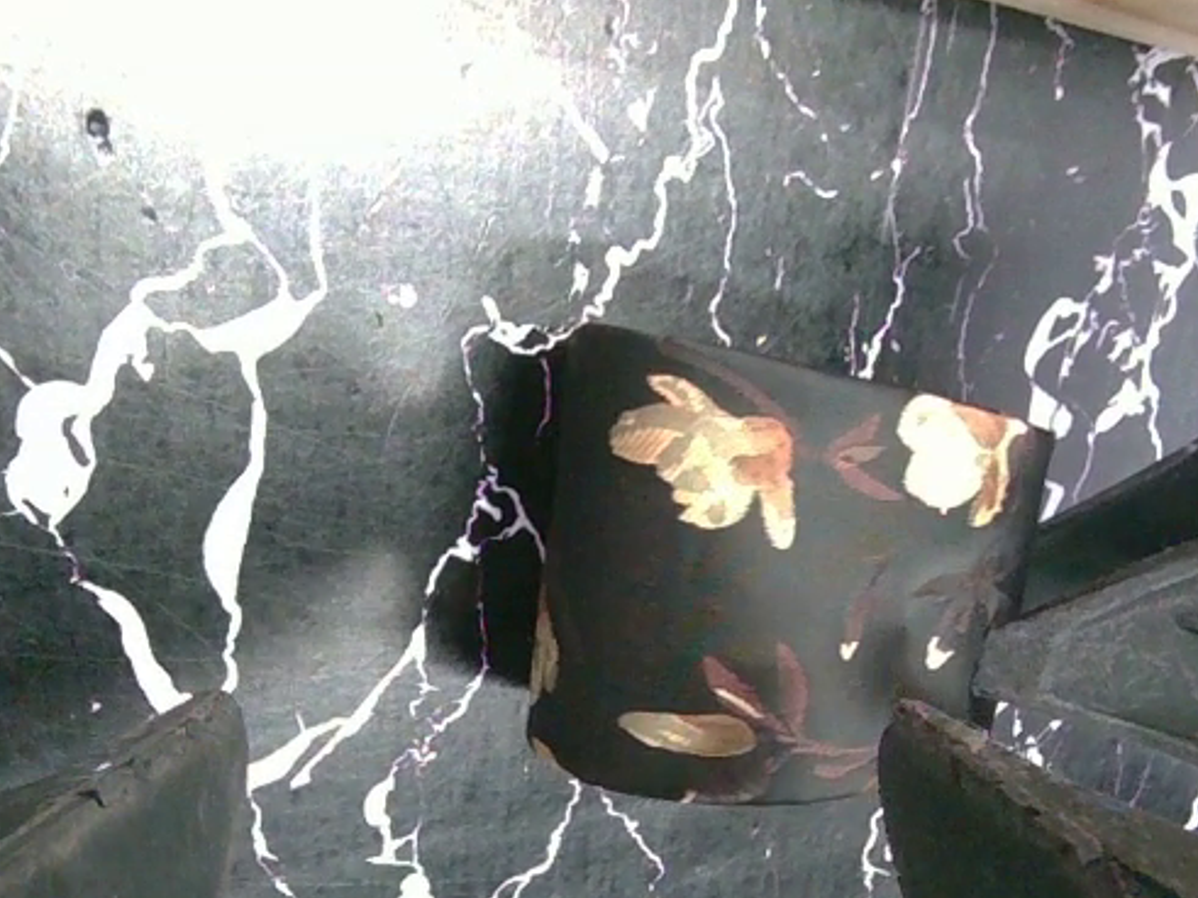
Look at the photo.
Question: 200 mm of clearance, enough for the fabric at (791, 508)?
A) Yes B) No
Answer: A) Yes

